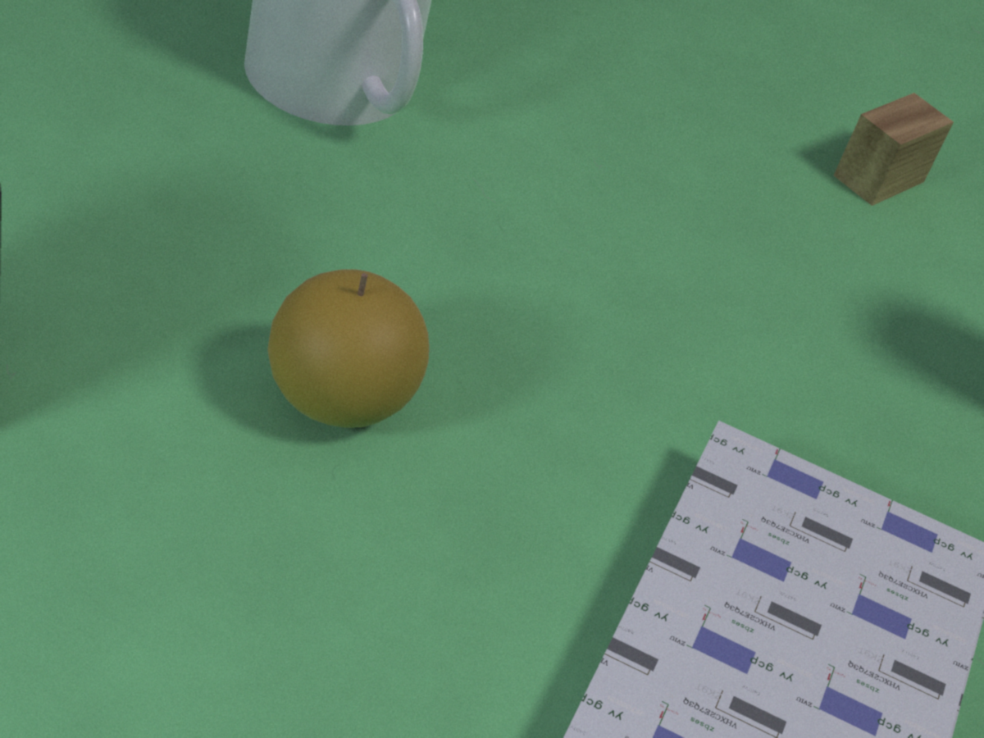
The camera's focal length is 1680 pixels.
the mug at (336, 56) depth value: 0.818 m.
viewer distance to the point at (703, 597): 0.643 m.
the block at (893, 148) depth estimate: 0.873 m.
the point at (298, 371) distance from lens: 0.664 m.
the point at (360, 108) depth estimate: 0.843 m.
the point at (689, 624) distance from lens: 0.632 m.
the point at (930, 570) z-depth: 0.679 m.
